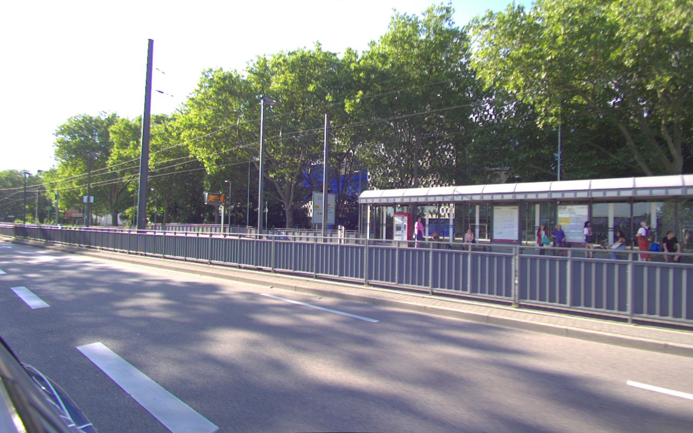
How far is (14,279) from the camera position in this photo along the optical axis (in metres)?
9.41

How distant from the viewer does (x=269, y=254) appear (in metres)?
9.18

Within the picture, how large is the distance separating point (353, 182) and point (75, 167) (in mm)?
50970

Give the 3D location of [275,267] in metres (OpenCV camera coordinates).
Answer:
(-1.63, 1.27, 9.02)

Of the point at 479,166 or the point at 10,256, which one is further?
the point at 479,166

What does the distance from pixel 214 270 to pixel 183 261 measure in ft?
8.93

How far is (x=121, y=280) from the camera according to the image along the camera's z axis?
9067mm

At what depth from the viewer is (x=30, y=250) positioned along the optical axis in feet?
61.9

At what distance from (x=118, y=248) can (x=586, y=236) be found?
64.0ft

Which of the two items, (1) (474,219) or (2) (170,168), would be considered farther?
(2) (170,168)

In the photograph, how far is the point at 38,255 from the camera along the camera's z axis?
1625cm

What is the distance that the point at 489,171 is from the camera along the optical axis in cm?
2791

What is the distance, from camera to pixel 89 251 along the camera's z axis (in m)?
16.4

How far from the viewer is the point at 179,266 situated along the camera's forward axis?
35.8 ft

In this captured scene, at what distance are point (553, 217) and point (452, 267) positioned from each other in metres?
12.8

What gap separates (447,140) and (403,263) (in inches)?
1295

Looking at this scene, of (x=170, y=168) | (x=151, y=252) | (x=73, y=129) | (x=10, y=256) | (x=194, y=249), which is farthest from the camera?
(x=73, y=129)

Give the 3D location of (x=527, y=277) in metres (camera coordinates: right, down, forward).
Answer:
(2.87, 0.94, 5.56)

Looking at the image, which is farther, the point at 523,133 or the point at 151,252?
the point at 523,133

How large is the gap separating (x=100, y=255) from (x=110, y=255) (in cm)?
40

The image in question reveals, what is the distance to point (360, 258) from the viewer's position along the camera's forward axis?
746 centimetres

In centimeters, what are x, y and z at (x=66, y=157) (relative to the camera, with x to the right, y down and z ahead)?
(-4844, -987, 6358)

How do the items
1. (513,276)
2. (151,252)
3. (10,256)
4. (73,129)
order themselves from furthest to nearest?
(73,129) > (10,256) > (151,252) > (513,276)
